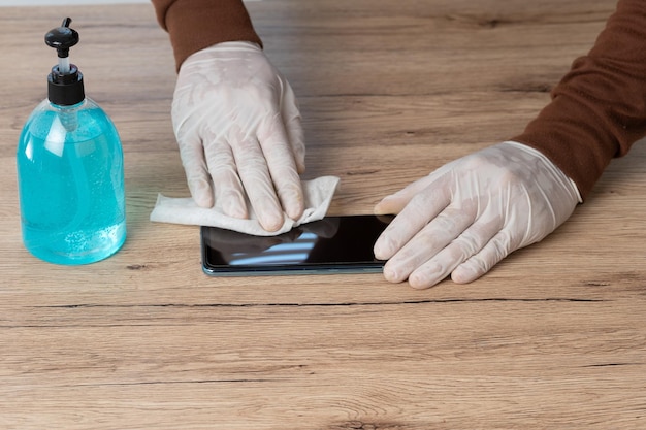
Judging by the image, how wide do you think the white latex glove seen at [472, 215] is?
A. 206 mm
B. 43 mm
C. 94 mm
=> C
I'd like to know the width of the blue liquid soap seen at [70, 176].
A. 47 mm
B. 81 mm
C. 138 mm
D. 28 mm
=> B
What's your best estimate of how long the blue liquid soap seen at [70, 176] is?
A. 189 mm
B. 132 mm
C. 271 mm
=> A
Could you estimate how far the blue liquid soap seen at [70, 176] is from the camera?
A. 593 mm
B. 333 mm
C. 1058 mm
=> C
